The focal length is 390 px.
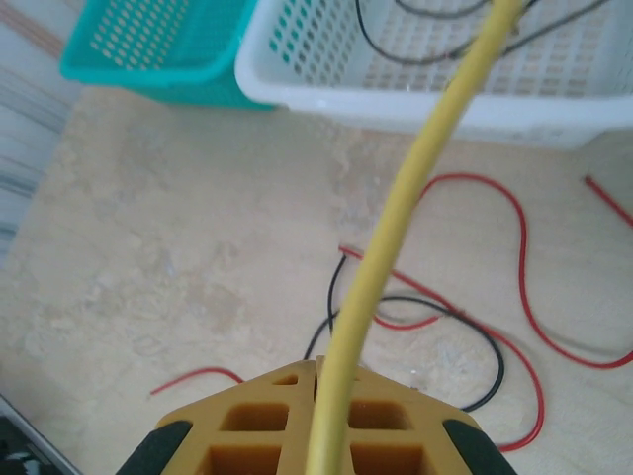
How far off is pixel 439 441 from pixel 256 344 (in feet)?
0.944

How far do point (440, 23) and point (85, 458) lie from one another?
1.722ft

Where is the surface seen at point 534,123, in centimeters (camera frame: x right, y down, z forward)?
(10.1, -5.1, 17.7)

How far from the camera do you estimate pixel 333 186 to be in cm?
34.0

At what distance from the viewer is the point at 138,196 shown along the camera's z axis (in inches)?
18.14

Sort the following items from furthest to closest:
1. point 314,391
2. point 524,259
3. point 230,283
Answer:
point 230,283 > point 524,259 > point 314,391

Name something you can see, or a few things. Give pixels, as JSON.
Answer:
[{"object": "red cable", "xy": [522, 257]}, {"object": "black cable", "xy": [490, 341]}]

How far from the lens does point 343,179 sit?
13.29 inches

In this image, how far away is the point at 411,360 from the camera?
270 millimetres

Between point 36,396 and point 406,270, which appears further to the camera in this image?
point 36,396

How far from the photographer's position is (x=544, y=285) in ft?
0.809

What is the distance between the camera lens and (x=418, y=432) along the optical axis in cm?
6.0

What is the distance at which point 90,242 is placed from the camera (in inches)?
18.88

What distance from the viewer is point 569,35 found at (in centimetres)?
27.7

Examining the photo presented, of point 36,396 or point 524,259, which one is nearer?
point 524,259

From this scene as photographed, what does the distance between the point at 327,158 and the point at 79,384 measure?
35.7 centimetres

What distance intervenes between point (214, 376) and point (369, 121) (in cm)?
25.3

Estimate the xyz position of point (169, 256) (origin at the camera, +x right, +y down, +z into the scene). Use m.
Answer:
(-0.152, 0.023, 0.409)
